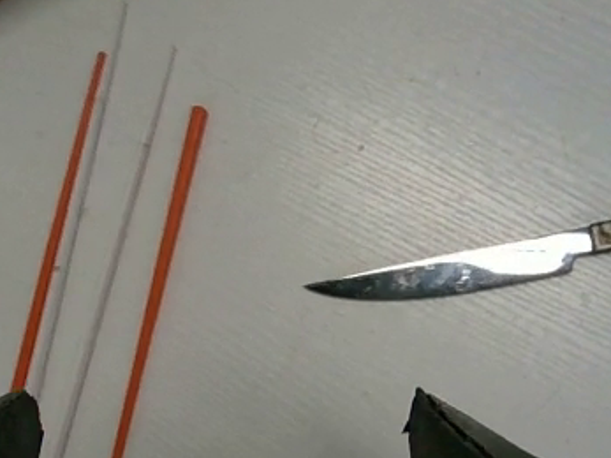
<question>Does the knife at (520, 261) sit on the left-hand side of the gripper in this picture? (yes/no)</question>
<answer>No</answer>
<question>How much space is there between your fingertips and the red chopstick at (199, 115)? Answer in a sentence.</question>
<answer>Right now, the red chopstick at (199, 115) is 21.5 centimeters from the gripper tips.</answer>
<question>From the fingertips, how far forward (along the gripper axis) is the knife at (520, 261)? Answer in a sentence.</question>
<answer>The forward distance from the fingertips along the approach axis to the knife at (520, 261) is 12.9 centimeters.</answer>
